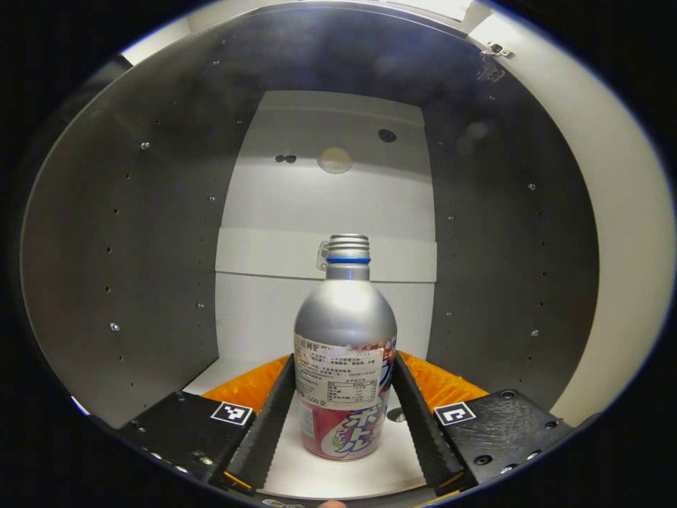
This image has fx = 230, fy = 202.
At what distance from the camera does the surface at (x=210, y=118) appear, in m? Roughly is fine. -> About 0.20 m
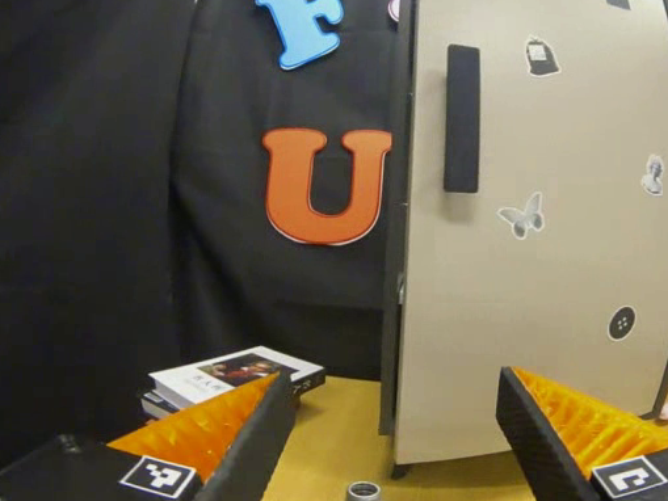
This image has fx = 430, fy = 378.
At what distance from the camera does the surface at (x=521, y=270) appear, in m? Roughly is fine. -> About 0.39 m
